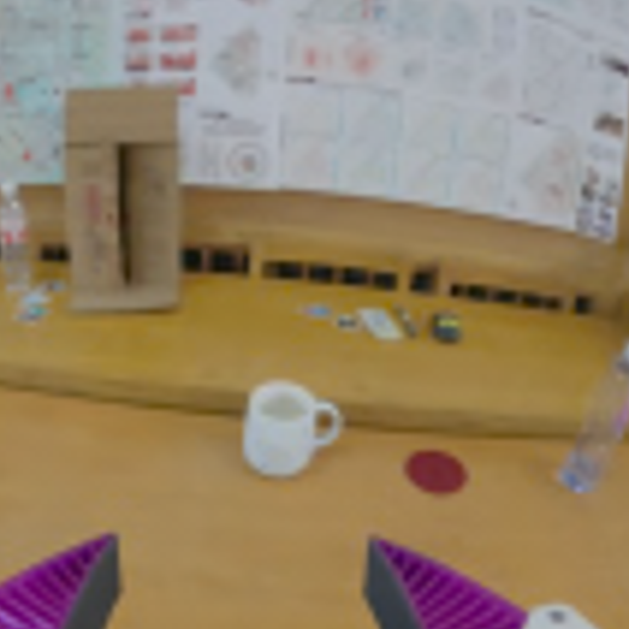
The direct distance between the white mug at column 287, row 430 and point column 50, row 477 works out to 31cm.
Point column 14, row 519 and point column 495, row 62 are 118cm apart.
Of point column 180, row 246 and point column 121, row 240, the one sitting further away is point column 180, row 246.
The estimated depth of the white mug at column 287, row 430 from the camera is 60cm.
